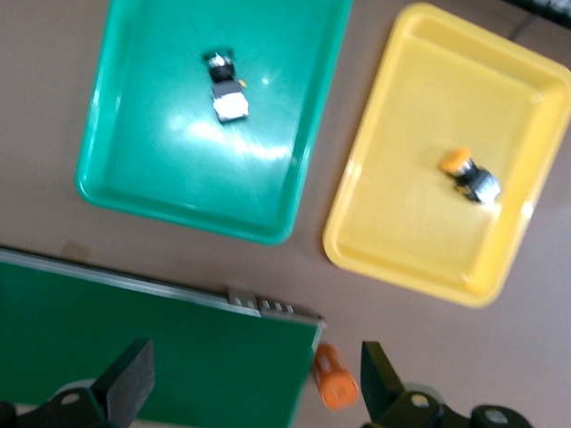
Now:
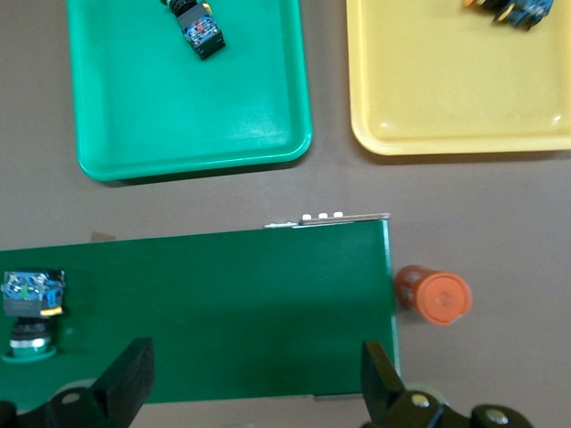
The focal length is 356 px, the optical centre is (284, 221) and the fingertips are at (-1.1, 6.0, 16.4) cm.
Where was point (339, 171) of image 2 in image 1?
[299, 257]
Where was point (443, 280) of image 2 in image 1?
[344, 380]
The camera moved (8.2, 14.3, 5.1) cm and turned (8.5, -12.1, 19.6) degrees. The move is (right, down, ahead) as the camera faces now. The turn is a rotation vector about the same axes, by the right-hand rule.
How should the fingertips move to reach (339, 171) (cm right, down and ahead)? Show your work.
Match in image 1: (299, 257)
Lens distortion: small
Corrected for the turn = (299, 257) rotated by (-8.5, 12.1, -19.6) degrees = (398, 292)
Disparity in y = 292 - 171 = 121 px
Pixels from centre = 292 - 221 = 71 px
Depth = (focal length * move down - pixels from centre * move ahead) / disparity = (356 * 14.3 - 71 * 5.1) / 121 = (5090.8 - 362.1) / 121 = 4728.7 / 121 = 39.1 cm
Right of the camera = (x - centre x) * depth / focal length = (339 - 284) * 39.1 / 356 = 6.0 cm
Down from the camera = (y - centre y) * depth / focal length = (171 - 221) * 39.1 / 356 = -5.5 cm
Offset = (right, down, depth) - fingertips = (6.0, -5.5, 39.1) - (-1.1, 6.0, 16.4) = (7.1, -11.5, 22.7) cm
If I closed now, would that point be between the fingertips? no
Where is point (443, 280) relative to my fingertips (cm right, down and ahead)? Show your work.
Match in image 1: (344, 380)
Lens distortion: small
Corrected for the turn = (344, 380) rotated by (-8.5, 12.1, -19.6) degrees = (503, 415)
Disparity in y = 415 - 280 = 135 px
Pixels from centre = 415 - 221 = 194 px
Depth = (focal length * move down - pixels from centre * move ahead) / disparity = (356 * 14.3 - 194 * 5.1) / 135 = (5090.8 - 989.4) / 135 = 4101.4 / 135 = 30.4 cm
Right of the camera = (x - centre x) * depth / focal length = (443 - 284) * 30.4 / 356 = 13.6 cm
Down from the camera = (y - centre y) * depth / focal length = (280 - 221) * 30.4 / 356 = 5.0 cm
Offset = (right, down, depth) - fingertips = (13.6, 5.0, 30.4) - (-1.1, 6.0, 16.4) = (14.7, -1.0, 14.0) cm
If I closed now, would that point be between the fingertips? no
